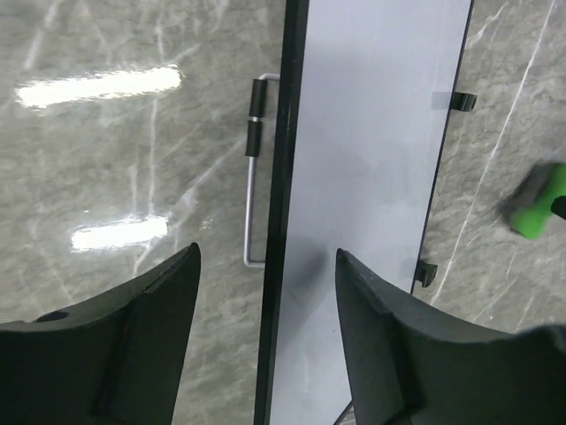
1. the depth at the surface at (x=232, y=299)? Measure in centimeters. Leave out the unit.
29.6
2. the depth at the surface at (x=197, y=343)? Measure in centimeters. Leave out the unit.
30.1
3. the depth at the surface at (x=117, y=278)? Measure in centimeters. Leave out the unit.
26.8
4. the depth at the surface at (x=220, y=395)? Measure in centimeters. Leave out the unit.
32.4
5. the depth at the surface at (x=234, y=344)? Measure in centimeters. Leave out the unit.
31.1
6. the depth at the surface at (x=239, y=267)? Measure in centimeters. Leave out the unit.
28.9
